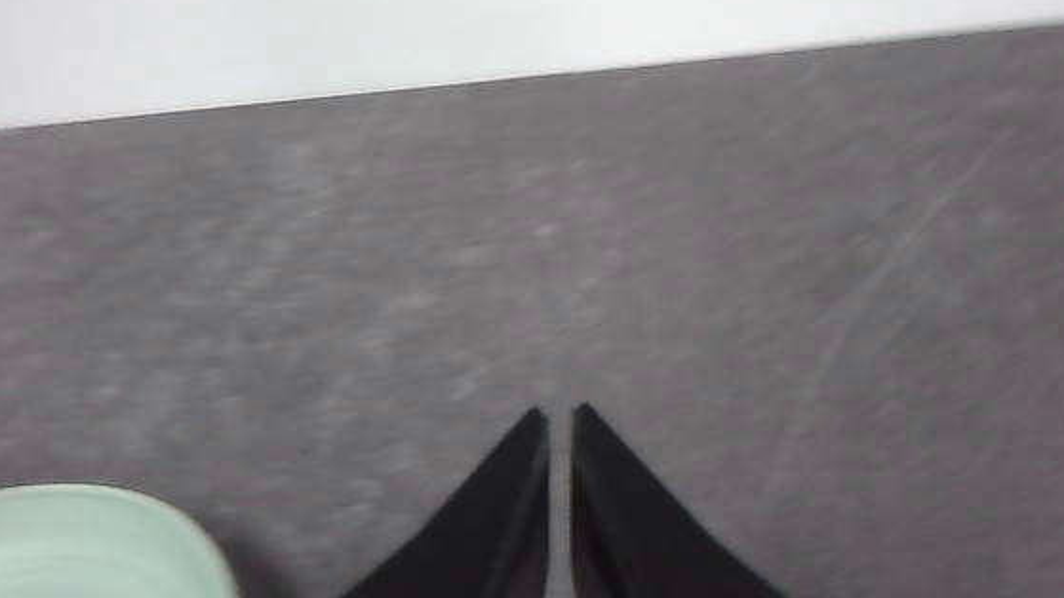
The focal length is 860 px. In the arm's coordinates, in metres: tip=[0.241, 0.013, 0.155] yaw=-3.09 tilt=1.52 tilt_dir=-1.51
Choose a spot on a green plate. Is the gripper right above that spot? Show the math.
Green plate: at (59, 576)
Going straight down, the gripper lands: below the picture
Gap right in the picture ≈ -0.191 m
Gap up in the picture ≈ 0.116 m
Picture right, in the arm's axes = (cos(yaw), sin(yaw)) = (cos(-3.09), sin(-3.09)) = (-0.999, -0.052)
Picture up, in the arm's axes = (-sin(yaw), cos(yaw)) = (0.052, -0.999)
Move = gap right × picture right + gap up × picture up = -0.191 × (-0.999, -0.052) + 0.116 × (0.052, -0.999) = (0.197, -0.106) m
New position = tip + move = (0.241, 0.013) + (0.197, -0.106) = (0.438, -0.093) m
Length of the move = √(0.197² + (-0.106)²) = 0.224 m
Lined up (within 0.02 m)? 0.224 ≥ 0.02, so no
